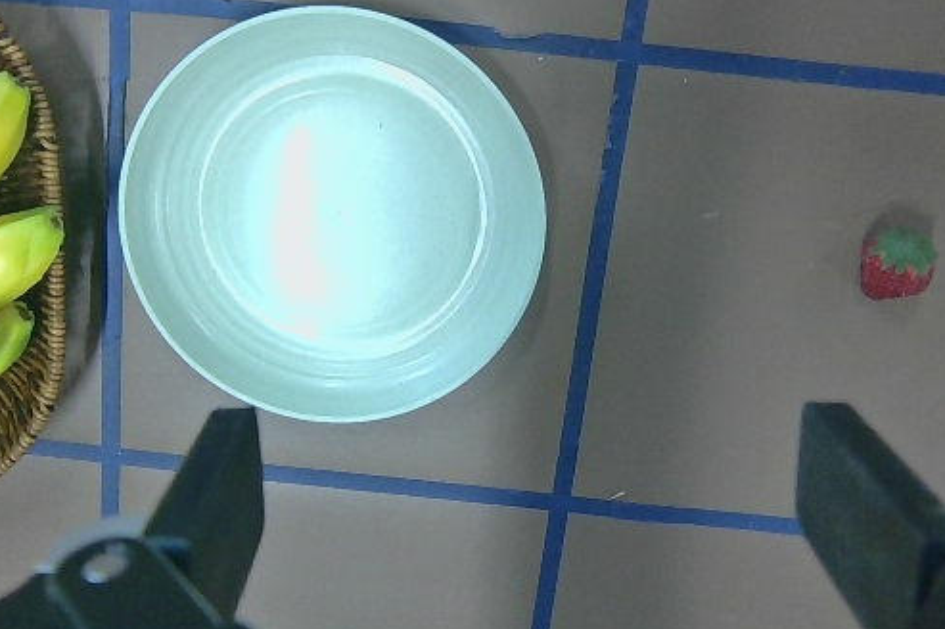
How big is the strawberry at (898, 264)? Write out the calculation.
Real size ~ 3.1 cm
Opposite edges: (898, 229), (898, 296)
Size in the image = 296 - 229 = 67 px
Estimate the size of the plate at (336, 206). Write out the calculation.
Real size ~ 19.6 cm
Opposite edges: (119, 213), (545, 213)
Size in the image = 545 - 119 = 426 px
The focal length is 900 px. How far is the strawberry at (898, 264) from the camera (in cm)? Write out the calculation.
Depth = focal length * real size / size in the image = 900 * 3.1 / 67 = 41.6 cm
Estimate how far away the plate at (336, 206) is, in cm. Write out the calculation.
Depth = focal length * real size / size in the image = 900 * 19.6 / 426 = 41.4 cm
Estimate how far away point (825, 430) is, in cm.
13.4
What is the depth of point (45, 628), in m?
0.094
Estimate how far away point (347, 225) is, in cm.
43.3
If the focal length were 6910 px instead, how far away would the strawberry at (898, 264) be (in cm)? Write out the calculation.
Depth = focal length * real size / size in the image = 6910 * 3.1 / 67 = 319.7 cm
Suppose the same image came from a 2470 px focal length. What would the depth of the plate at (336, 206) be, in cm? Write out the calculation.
Depth = focal length * real size / size in the image = 2470 * 19.6 / 426 = 113.6 cm
